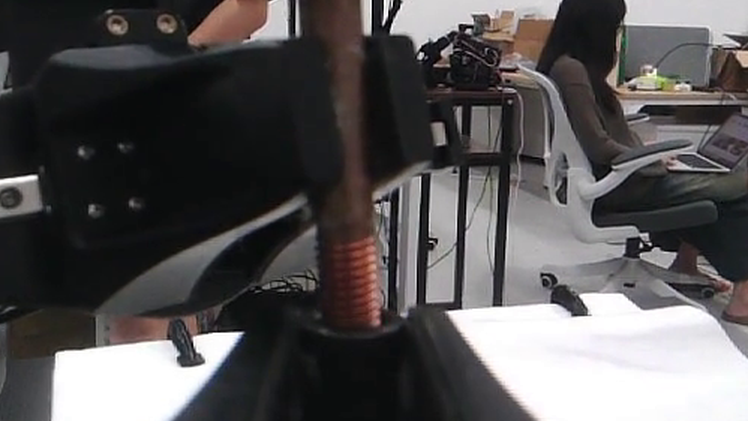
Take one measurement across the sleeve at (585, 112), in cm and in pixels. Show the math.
True size ≈ 38.5 cm
Edges: (557, 64), (612, 159)
Size in pixels = √((612 - 557)² + (159 - 64)²) = 110 px
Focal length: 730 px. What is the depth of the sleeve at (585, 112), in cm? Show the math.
Depth = focal length × true size / size in pixels = 730 × 38.5 / 110 = 255.5 cm
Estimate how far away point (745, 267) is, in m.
2.68
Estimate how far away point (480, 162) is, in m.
2.19
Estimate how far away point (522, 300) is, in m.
2.82
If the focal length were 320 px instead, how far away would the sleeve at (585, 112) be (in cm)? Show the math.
Depth = focal length × true size / size in pixels = 320 × 38.5 / 110 = 112.0 cm
